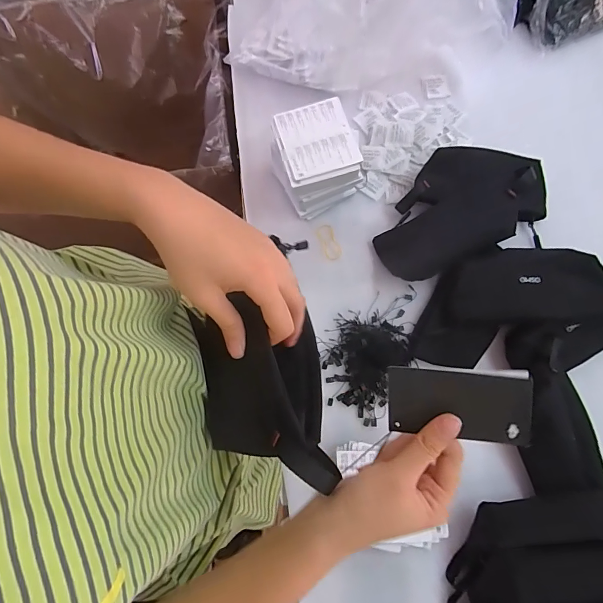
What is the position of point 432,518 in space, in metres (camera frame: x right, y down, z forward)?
(0.088, 0.145, 0.263)

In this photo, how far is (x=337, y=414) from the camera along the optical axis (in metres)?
0.521

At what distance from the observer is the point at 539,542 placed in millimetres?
431

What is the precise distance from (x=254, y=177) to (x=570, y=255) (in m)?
0.450

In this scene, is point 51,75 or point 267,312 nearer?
point 267,312

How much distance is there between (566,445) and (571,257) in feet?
0.742

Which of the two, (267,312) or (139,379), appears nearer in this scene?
(139,379)

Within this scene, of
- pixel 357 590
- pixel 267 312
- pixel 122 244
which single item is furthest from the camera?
pixel 357 590

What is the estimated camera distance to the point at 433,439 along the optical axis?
0.264 meters

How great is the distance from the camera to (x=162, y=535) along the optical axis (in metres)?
0.239

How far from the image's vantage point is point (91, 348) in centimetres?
20.7

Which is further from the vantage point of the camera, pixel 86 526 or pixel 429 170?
pixel 429 170

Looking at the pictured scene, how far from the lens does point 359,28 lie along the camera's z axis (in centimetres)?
53.1

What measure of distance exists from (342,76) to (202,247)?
0.472 meters

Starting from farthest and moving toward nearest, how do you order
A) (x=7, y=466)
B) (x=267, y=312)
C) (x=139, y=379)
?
(x=267, y=312)
(x=139, y=379)
(x=7, y=466)

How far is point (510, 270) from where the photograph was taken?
1.650 ft

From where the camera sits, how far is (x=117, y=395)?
0.741ft

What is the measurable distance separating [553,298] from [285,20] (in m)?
0.556

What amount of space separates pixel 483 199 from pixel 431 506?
0.392 meters

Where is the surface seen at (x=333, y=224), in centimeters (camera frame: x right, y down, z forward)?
(4.7, -11.4, 58.1)

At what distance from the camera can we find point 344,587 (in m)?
0.464

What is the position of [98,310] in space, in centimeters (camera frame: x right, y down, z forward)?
(-11.5, 0.5, 22.2)

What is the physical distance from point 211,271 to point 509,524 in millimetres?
444
